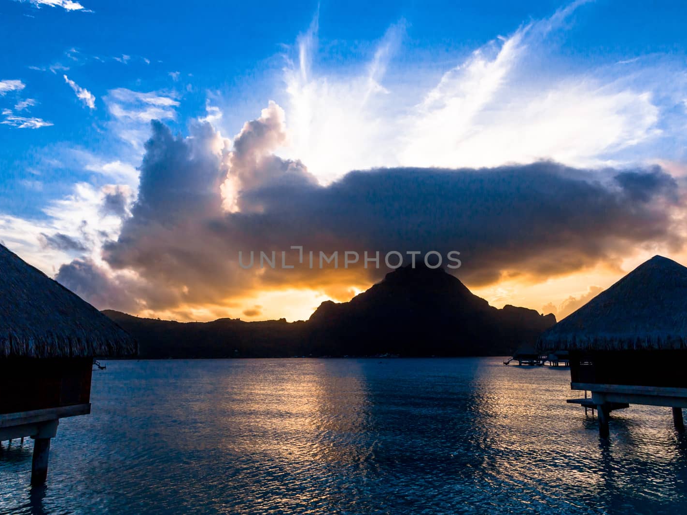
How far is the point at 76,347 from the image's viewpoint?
13.3 meters

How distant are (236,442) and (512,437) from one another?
14.1 m

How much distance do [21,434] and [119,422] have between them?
19.6 metres

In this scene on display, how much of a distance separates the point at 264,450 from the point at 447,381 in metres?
56.3

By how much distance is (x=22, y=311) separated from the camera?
41.9 ft

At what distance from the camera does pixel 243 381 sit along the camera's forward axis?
79123 millimetres

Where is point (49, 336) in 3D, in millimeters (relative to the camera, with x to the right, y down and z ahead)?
(-8155, 2202, 12641)

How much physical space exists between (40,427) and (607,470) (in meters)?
18.8

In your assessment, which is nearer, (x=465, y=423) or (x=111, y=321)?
(x=111, y=321)

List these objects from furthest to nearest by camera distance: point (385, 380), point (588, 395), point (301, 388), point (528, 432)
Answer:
1. point (385, 380)
2. point (301, 388)
3. point (588, 395)
4. point (528, 432)

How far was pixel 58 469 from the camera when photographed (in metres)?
17.5

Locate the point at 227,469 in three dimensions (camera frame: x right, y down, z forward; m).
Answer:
(-4.51, 8.24, 17.56)

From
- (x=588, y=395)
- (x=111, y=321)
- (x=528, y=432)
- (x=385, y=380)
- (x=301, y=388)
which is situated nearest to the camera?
(x=111, y=321)

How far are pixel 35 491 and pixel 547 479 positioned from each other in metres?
16.6

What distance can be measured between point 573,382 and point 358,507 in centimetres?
1256

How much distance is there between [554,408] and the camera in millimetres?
34611

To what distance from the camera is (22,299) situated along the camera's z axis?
13.2 meters

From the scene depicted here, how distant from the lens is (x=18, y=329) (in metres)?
12.0

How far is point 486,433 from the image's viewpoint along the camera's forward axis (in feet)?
80.8

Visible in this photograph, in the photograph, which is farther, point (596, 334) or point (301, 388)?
point (301, 388)

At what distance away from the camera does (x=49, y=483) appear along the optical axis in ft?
50.6

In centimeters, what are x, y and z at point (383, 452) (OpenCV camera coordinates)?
(179, 870, 2006)

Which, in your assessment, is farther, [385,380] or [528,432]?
[385,380]
